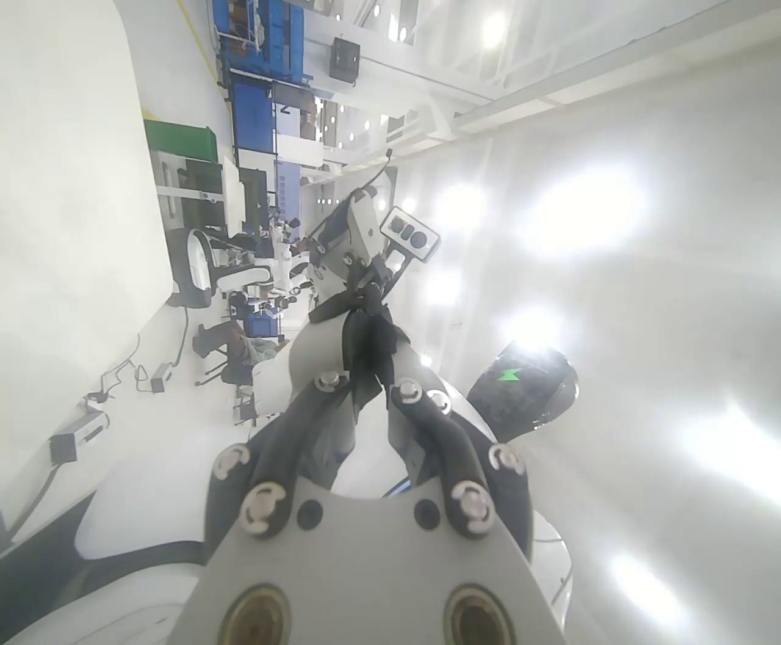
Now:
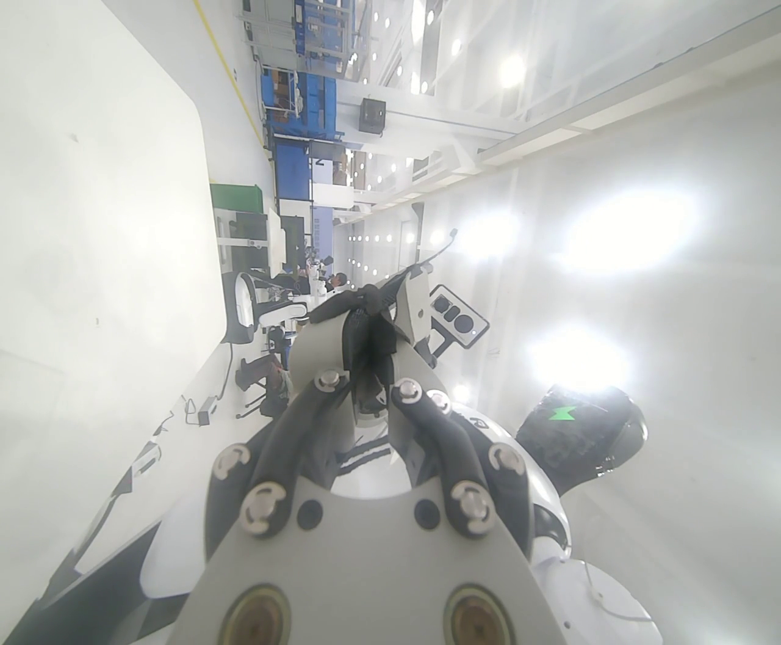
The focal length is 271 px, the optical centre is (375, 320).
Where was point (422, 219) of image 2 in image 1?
[395, 185]
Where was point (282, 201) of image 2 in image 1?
[241, 152]
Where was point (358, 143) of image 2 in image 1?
[328, 91]
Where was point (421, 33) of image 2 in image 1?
out of view
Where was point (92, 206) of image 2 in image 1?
out of view
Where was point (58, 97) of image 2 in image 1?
out of view
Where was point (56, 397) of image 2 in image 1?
out of view
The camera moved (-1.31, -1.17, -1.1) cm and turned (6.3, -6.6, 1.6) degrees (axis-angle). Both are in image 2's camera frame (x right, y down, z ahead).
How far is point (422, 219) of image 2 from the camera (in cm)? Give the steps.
Same point in image 1: (395, 185)
Lens distortion: small
With the camera's turn undone = (395, 185) rotated by (-6.3, 6.6, -1.6) degrees = (422, 218)
Parallax in y = 218 − 219 = -1 px, too small to triangulate
Depth by eye ≈ 615.1 cm
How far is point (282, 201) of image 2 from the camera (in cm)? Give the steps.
Same point in image 1: (241, 152)
Lens distortion: small
With the camera's turn undone = (241, 152) rotated by (-6.3, 6.6, -1.6) degrees = (280, 200)
Parallax in x = 280 − 282 = -2 px, too small to triangulate
Depth by eye ≈ 559.9 cm
